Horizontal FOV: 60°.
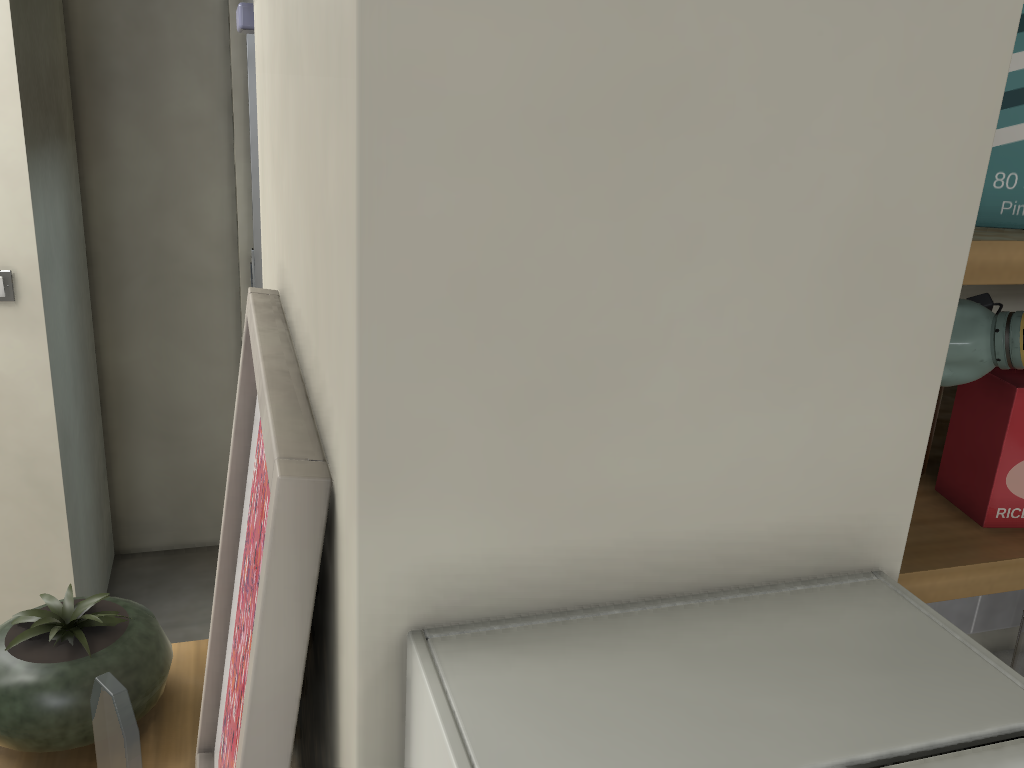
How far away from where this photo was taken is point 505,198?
38.2 cm

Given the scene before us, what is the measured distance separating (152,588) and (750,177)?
11.380 ft

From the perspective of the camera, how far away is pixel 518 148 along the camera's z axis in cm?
37.7

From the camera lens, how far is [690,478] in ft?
1.503

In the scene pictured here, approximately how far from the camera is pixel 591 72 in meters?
0.376

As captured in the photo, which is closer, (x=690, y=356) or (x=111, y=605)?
(x=690, y=356)

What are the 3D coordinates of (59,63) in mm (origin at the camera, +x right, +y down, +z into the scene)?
(-1459, -1033, 2876)

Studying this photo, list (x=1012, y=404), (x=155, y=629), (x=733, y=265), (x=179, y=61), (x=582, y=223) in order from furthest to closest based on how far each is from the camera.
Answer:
(x=179, y=61) > (x=155, y=629) > (x=1012, y=404) > (x=733, y=265) > (x=582, y=223)

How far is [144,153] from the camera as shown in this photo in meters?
3.203

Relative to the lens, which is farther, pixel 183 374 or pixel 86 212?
pixel 183 374

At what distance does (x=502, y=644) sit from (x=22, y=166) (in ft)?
7.846

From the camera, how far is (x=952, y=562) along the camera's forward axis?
0.910 metres

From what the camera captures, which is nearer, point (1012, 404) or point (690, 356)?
point (690, 356)

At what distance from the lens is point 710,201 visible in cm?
41.2

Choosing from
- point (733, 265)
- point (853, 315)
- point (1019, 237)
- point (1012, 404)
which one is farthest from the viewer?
point (1012, 404)

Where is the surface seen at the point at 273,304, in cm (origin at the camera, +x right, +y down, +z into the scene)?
(-22.7, -7.6, 85.0)

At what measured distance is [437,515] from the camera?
0.421 m

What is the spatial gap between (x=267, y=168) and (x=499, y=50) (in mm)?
728

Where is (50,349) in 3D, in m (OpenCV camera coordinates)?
(-1.303, -0.097, 2.519)

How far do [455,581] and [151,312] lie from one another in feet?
10.687

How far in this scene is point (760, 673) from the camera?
16.45 inches

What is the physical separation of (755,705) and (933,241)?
0.249m

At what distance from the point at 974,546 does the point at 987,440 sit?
0.121 metres
